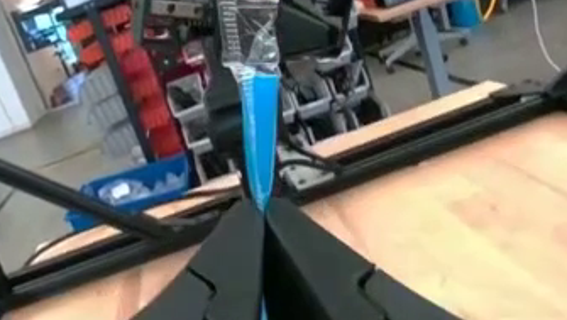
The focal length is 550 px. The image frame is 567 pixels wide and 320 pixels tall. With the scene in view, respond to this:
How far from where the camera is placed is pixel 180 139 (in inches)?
106.65

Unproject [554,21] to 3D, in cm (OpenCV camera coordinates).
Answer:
(184.8, -96.8, 402.8)

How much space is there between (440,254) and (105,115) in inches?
99.06

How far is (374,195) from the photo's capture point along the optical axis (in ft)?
2.128

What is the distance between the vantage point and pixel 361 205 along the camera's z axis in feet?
2.089

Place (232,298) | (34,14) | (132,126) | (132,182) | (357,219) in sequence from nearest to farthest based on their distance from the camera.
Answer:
1. (232,298)
2. (357,219)
3. (132,182)
4. (132,126)
5. (34,14)

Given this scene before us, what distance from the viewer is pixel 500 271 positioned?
467 mm

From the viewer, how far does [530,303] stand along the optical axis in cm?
42.5

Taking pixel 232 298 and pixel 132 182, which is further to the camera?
pixel 132 182

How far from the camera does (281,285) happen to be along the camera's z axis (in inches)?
3.37

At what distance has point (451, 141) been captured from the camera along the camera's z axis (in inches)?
27.49

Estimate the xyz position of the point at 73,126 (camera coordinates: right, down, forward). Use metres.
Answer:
(-1.893, -0.301, 4.718)

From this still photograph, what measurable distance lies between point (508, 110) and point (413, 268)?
30.5cm

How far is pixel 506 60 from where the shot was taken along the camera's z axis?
358.6 centimetres

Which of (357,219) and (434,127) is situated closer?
(357,219)

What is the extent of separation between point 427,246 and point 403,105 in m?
2.823

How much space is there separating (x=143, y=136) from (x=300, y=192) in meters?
2.128

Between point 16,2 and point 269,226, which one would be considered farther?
point 16,2

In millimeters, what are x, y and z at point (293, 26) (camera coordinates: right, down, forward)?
(5, -85, 350)

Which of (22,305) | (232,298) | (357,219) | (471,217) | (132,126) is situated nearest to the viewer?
(232,298)

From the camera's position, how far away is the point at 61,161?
13.671ft

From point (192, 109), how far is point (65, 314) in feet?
5.917

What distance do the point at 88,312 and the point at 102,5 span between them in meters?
2.207
